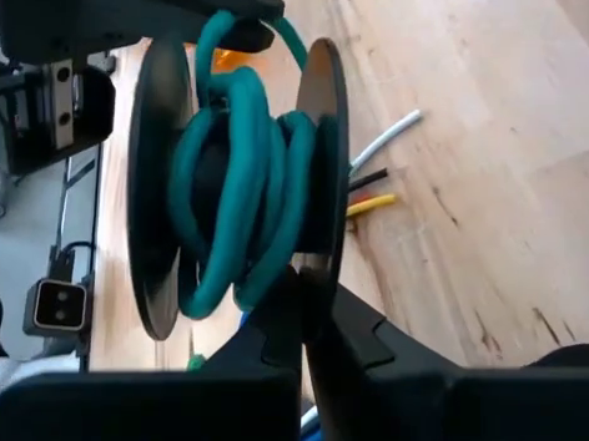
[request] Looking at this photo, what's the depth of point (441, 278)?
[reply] approx. 19.1 centimeters
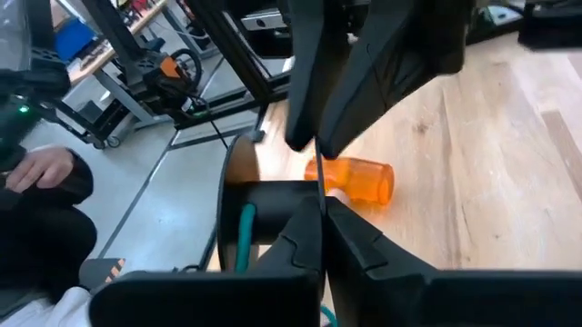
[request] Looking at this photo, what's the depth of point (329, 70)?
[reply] approx. 12.7 centimeters
